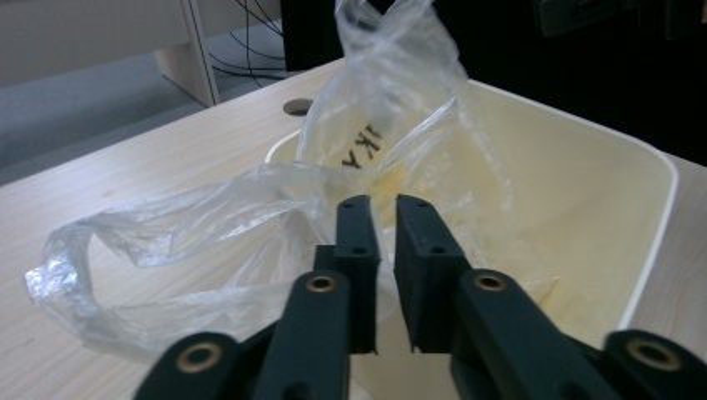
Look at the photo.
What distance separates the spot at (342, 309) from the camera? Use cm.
It's about 6.4 centimetres away.

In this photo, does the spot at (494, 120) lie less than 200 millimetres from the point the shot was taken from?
no

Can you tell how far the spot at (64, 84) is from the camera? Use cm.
Maybe 191.5 centimetres.

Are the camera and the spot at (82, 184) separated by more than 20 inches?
no

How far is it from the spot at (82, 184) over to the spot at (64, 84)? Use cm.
Approximately 208.6 centimetres.

